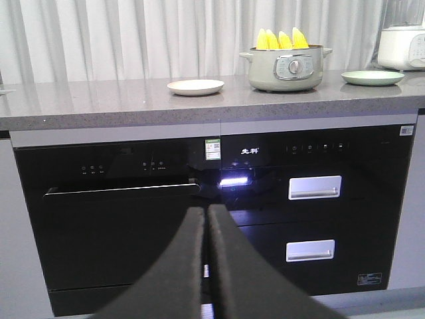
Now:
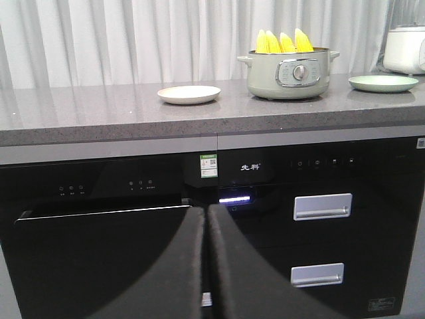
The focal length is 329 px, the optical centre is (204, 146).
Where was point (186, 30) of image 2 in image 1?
[193, 29]
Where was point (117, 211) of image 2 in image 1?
[133, 188]
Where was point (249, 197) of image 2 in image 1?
[248, 178]
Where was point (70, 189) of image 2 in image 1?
[91, 168]
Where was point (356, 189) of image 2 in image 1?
[345, 172]
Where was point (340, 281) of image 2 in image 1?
[332, 256]
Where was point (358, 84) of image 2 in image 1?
[350, 78]
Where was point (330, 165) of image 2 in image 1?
[321, 150]
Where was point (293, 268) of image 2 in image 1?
[288, 244]
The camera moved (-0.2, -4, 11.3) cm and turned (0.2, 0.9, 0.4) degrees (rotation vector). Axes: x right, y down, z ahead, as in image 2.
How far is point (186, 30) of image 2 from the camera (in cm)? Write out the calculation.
In image 1: (193, 29)
Lens distortion: small
Without the rotation = (193, 29) rotated by (-0.2, -0.9, -0.4) degrees = (187, 30)
Disparity in x = 187 - 186 = 1 px, too small to triangulate
Estimated depth: about 136.1 cm
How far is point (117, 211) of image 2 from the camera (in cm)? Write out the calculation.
In image 1: (133, 188)
Lens distortion: small
Without the rotation = (133, 188) rotated by (-0.2, -0.9, -0.4) degrees = (128, 190)
Disparity in y = 190 - 211 = -21 px
Pixels from centre = 190 - 146 = 44 px
Depth = (focal length * move down - pixels from centre * move ahead) / disparity = (329 * (-4) - 44 * 11.3) / (-21) = (-1316 - 497.2) / (-21) = -1813.2 / (-21) = 86.3 cm
